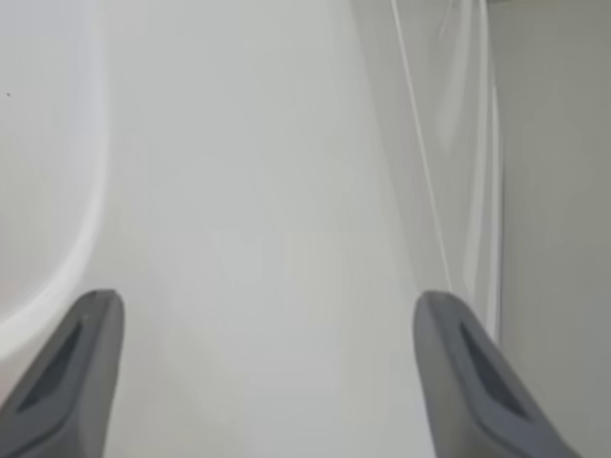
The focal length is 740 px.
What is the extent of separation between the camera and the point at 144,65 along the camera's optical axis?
0.187 m

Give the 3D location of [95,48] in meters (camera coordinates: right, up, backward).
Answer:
(-0.056, 0.048, -0.192)

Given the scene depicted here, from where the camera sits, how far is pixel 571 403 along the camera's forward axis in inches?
18.90

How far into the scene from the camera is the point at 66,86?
0.693ft

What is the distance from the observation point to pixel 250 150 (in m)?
0.199

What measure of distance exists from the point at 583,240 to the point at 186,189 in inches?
16.94

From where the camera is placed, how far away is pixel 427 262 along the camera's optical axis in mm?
245

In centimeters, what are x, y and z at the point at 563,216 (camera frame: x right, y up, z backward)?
(20.0, 1.0, -59.3)

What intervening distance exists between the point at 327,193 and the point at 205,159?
0.115 ft

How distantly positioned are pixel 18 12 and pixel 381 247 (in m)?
0.123

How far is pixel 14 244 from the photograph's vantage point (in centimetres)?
27.4

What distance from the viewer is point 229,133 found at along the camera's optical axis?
197mm

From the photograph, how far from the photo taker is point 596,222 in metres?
0.579

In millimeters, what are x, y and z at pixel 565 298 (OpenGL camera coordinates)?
(182, -49, -539)

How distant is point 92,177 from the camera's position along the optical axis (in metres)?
0.227
